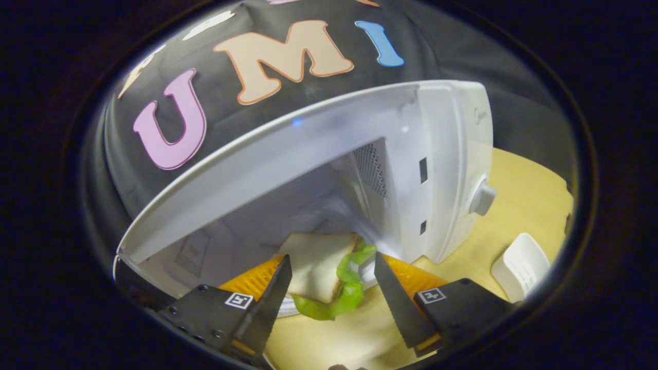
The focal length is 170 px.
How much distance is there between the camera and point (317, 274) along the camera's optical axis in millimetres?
159

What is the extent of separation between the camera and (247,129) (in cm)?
36.5

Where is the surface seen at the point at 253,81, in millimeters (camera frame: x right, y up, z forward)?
(-200, 319, 305)

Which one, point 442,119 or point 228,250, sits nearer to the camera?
point 442,119

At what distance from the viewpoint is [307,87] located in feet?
1.204

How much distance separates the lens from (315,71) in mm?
348

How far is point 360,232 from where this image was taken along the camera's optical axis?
0.244 metres

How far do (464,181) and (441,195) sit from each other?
27 mm

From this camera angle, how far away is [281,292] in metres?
0.097

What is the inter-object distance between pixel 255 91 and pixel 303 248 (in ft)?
1.404

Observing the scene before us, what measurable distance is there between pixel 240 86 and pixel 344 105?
1.360 feet

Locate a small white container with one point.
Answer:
(519, 267)

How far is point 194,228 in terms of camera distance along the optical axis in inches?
2.90

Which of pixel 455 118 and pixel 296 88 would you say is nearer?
pixel 455 118

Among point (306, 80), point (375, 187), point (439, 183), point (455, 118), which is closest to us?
point (455, 118)

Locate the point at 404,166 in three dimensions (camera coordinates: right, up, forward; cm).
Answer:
(5.5, 1.9, 11.1)

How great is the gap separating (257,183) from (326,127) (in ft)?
0.158

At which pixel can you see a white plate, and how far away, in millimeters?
[288,307], 164 millimeters

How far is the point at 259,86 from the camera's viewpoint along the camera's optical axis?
0.319 m

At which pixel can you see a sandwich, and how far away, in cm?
(316, 264), 17.2 cm
